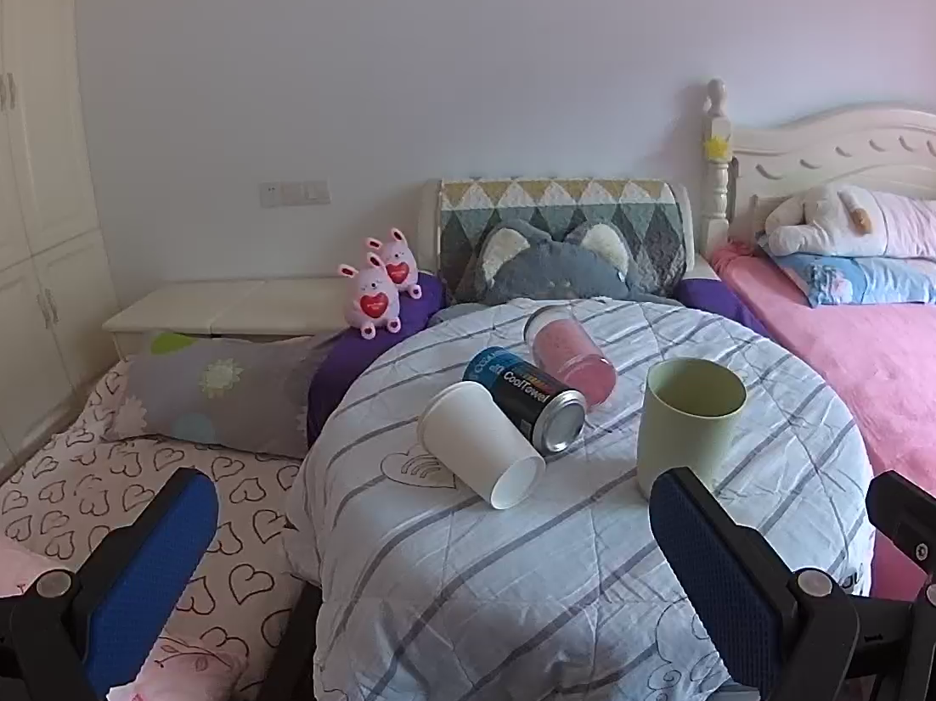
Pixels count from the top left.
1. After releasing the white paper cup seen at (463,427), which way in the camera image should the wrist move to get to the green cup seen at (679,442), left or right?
Right
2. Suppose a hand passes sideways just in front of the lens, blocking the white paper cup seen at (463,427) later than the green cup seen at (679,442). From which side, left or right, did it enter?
Right
